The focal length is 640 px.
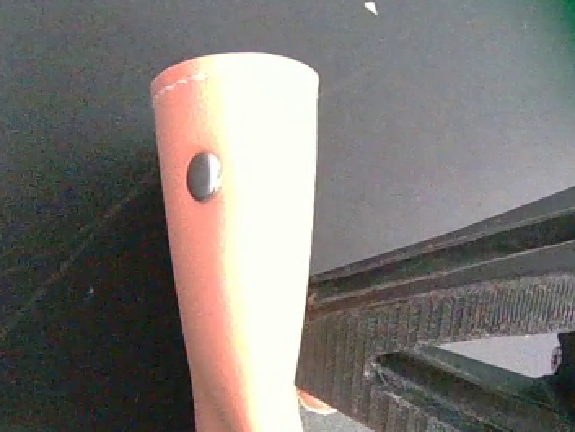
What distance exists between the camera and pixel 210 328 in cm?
8.2

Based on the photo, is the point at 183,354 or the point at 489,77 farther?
the point at 489,77

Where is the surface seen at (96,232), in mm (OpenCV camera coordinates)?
(-41, 4, 135)

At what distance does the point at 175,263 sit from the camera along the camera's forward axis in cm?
8.7

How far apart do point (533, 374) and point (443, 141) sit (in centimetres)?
11.4

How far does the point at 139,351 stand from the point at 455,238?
0.07 meters

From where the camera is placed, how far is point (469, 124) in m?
0.26

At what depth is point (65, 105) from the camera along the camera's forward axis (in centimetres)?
13.3

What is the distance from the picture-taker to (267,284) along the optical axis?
0.273ft

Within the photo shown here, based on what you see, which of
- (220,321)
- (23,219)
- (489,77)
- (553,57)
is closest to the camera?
(220,321)

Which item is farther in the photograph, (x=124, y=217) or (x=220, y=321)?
(x=124, y=217)

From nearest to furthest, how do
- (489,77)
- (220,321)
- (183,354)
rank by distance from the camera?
(220,321)
(183,354)
(489,77)

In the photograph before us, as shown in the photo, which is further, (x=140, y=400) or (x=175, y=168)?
(x=140, y=400)

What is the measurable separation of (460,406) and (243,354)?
0.193 feet

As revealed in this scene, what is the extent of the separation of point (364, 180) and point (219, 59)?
0.13 metres

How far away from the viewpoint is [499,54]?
0.28m

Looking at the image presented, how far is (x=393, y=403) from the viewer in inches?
4.50

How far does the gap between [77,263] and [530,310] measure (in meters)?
0.09

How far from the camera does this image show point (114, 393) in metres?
0.14

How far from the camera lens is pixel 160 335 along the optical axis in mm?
145

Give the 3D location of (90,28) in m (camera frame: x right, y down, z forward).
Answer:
(-0.042, -0.040, 0.139)

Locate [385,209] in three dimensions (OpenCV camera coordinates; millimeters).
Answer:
(32, -2, 213)
